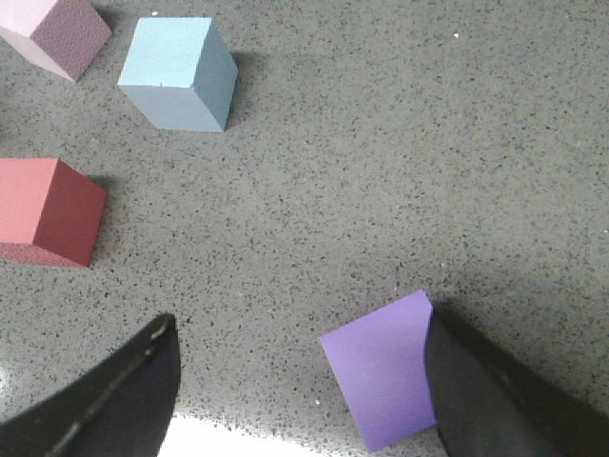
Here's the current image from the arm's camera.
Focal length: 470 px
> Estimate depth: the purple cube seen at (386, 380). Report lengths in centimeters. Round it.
approximately 23 centimeters
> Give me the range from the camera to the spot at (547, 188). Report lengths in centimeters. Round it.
approximately 31 centimeters
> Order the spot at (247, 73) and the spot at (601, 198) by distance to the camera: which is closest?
the spot at (601, 198)
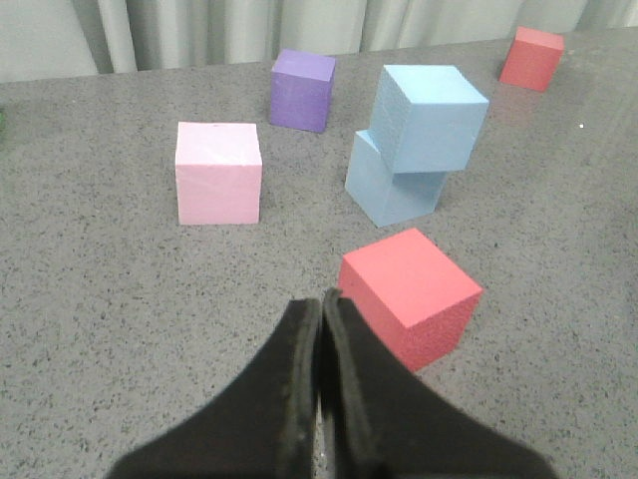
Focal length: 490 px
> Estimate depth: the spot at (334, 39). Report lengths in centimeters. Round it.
approximately 69 centimeters
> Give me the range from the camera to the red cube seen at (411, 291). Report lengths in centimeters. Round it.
approximately 28 centimeters
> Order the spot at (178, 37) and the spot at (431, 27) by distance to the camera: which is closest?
the spot at (178, 37)
